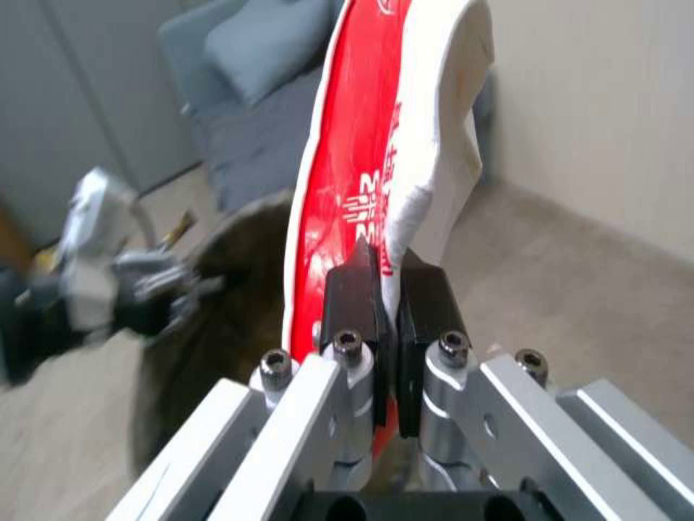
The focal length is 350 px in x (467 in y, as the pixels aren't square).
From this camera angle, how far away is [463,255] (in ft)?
3.018

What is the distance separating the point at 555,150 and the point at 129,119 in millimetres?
1907

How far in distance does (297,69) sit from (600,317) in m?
1.178

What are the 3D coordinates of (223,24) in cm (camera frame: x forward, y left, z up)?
(165.5, 58.8, 83.3)

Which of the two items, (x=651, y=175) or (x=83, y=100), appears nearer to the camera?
(x=651, y=175)

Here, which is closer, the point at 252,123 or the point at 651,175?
the point at 651,175

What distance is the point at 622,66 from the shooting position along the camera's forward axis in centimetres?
72.1

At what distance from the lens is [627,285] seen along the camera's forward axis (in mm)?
716

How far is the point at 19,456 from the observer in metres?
0.886

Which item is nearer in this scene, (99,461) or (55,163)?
(99,461)

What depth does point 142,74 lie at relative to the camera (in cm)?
175.1

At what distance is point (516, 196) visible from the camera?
1016mm

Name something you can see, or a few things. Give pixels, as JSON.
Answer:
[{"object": "wrapper", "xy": [376, 145]}]

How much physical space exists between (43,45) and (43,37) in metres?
0.023

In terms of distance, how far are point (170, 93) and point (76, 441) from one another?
1.408 metres

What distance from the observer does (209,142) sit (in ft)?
3.690

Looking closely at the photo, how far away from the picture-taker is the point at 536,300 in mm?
759

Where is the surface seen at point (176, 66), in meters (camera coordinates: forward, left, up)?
(1.714, 0.839, 0.713)
